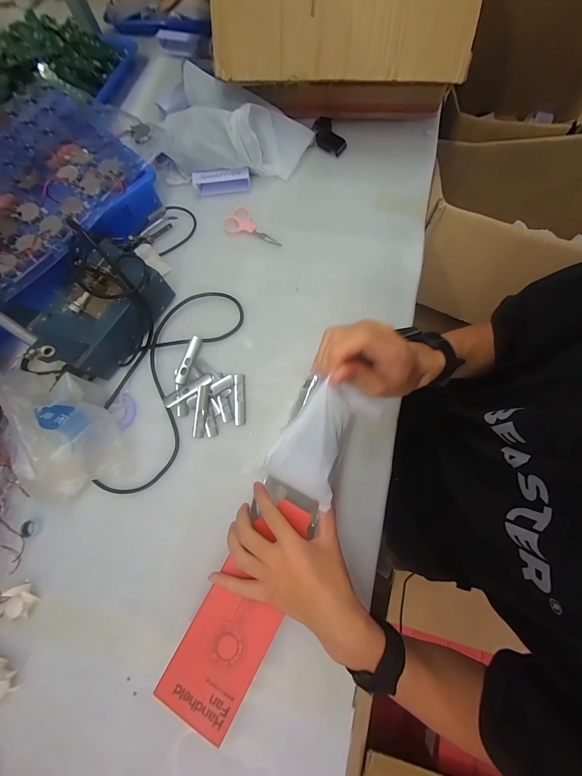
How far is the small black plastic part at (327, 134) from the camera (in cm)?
53.2
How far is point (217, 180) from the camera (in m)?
0.506
